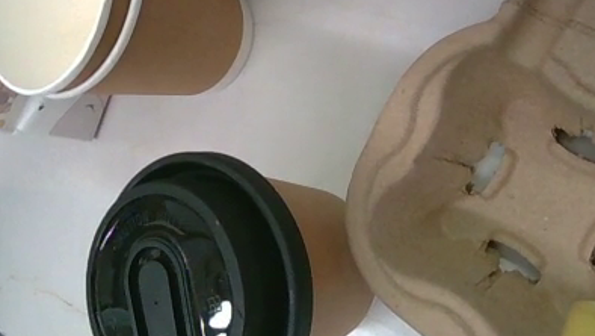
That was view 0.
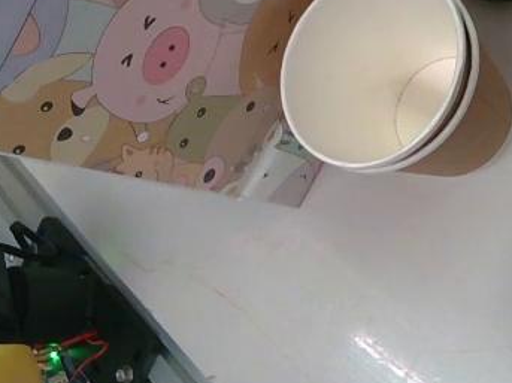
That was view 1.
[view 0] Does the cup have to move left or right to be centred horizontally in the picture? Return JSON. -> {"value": "right"}
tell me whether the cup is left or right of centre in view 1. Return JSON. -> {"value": "right"}
